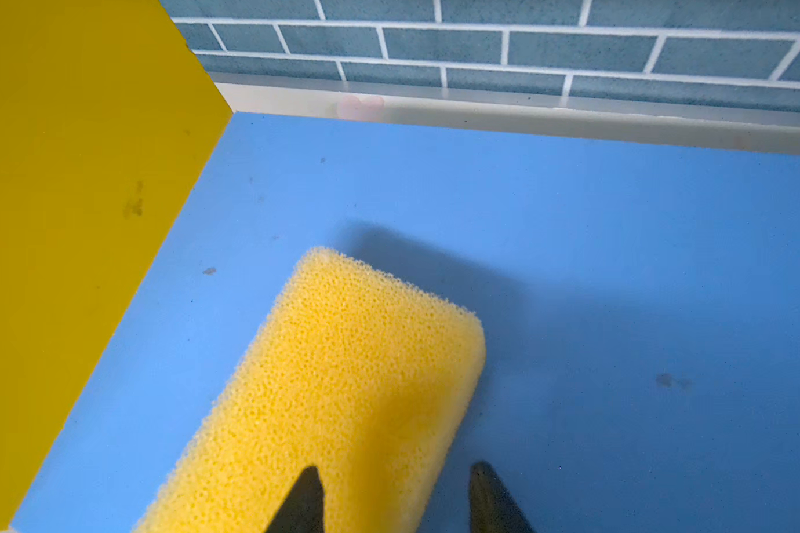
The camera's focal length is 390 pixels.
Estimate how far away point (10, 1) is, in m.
0.126
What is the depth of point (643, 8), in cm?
30.7
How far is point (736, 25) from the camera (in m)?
0.297
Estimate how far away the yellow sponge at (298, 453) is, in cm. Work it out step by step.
Physical size: about 7.0 cm
Opposite edges: (211, 413), (423, 510)
Size in the image = sqrt((423 - 211)^2 + (510 - 413)^2) = 233 px
Depth = focal length * physical size / size in the image = 390 * 7.0 / 233 = 11.7 cm
